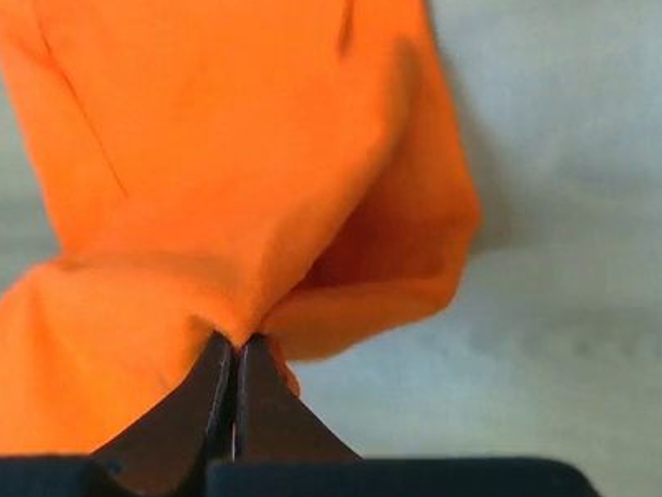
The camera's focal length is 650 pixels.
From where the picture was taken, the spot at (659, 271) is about 24.0 centimeters away.
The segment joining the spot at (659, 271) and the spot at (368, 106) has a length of 11.9 centimeters.
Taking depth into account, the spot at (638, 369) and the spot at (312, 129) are 14.9 centimeters apart.
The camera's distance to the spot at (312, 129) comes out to 25.4 centimeters.
